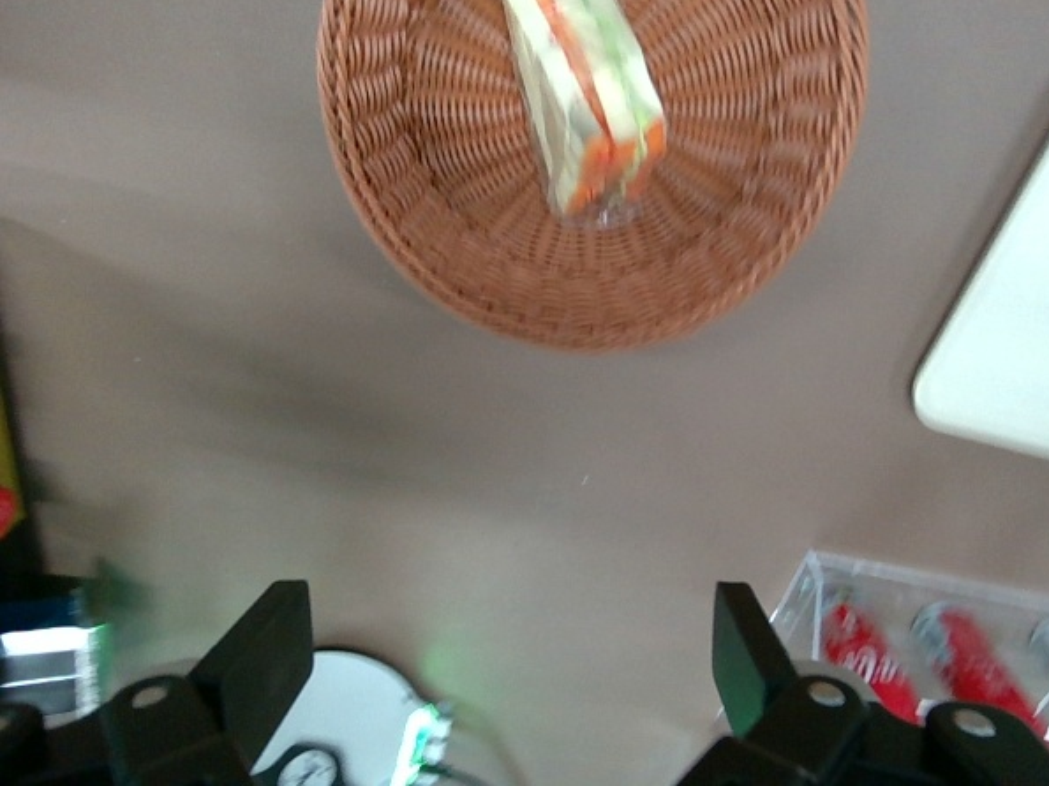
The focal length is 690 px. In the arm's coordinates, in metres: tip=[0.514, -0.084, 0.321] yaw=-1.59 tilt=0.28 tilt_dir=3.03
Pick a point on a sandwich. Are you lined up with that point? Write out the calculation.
Sandwich: pixel (582, 81)
Where the gripper would land: (558, 245)
Gap right in the picture ≈ 0.017 m
Gap up in the picture ≈ 0.104 m
Picture right, in the arm's axes = (cos(yaw), sin(yaw)) = (cos(-1.59), sin(-1.59)) = (-0.019, -1.000)
Picture up, in the arm's axes = (-sin(yaw), cos(yaw)) = (1.000, -0.019)
Move = gap right × picture right + gap up × picture up = 0.017 × (-0.019, -1.000) + 0.104 × (1.000, -0.019) = (0.104, -0.019) m
New position = tip + move = (0.514, -0.084) + (0.104, -0.019) = (0.618, -0.103) m
Length of the move = √(0.104² + (-0.019)²) = 0.106 m
Lined up (within 0.02 m)? 0.106 ≥ 0.02, so no
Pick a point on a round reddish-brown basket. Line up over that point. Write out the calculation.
Round reddish-brown basket: pixel (443, 277)
Where the gripper would land: (558, 245)
Gap right in the picture ≈ -0.069 m
Gap up in the picture ≈ -0.008 m
Picture right, in the arm's axes = (cos(yaw), sin(yaw)) = (cos(-1.59), sin(-1.59)) = (-0.019, -1.000)
Picture up, in the arm's axes = (-sin(yaw), cos(yaw)) = (1.000, -0.019)
Move = gap right × picture right + gap up × picture up = -0.069 × (-0.019, -1.000) + (-0.008) × (1.000, -0.019) = (-0.007, 0.069) m
New position = tip + move = (0.514, -0.084) + (-0.007, 0.069) = (0.507, -0.015) m
Length of the move = √((-0.007)² + 0.069²) = 0.069 m
Lined up already (within 0.02 m)? 0.069 ≥ 0.02, so no
